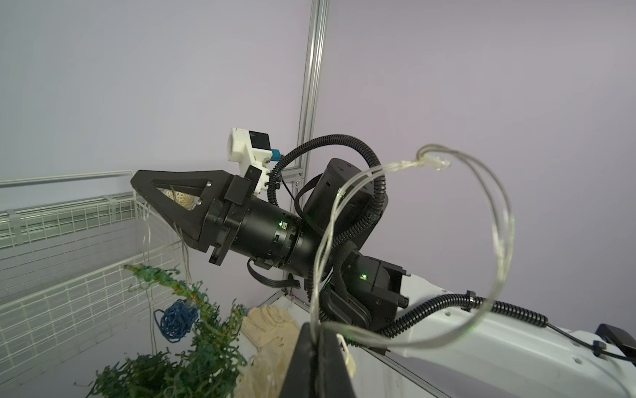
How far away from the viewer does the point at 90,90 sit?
1.049 ft

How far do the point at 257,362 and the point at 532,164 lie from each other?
712 mm

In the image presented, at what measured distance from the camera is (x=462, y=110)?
50.3 cm

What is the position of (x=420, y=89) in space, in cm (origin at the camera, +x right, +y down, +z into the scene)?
(22.7, -22.5, 53.8)

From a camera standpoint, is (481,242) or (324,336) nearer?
(324,336)

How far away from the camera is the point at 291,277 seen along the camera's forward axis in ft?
0.91

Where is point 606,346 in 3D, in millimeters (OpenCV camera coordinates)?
(254, 121, 213)

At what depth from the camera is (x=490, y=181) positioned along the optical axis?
502mm

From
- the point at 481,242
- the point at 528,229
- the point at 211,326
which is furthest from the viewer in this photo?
the point at 481,242

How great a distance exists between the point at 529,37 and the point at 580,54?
8.0 cm

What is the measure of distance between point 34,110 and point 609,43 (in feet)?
2.64

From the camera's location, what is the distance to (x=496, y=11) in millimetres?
445

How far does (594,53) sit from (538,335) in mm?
453

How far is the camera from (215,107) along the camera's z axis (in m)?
0.47

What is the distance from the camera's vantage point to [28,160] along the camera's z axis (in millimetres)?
293

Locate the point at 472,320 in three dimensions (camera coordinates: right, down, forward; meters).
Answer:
(0.141, 0.103, 0.223)

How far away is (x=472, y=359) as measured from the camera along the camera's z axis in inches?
8.35

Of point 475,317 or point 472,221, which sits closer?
point 475,317

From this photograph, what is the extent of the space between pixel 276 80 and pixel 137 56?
288 mm

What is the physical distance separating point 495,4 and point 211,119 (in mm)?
564

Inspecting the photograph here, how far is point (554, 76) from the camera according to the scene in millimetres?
420

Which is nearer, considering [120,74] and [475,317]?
[475,317]

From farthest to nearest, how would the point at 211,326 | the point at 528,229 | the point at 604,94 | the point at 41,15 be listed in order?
1. the point at 528,229
2. the point at 604,94
3. the point at 41,15
4. the point at 211,326
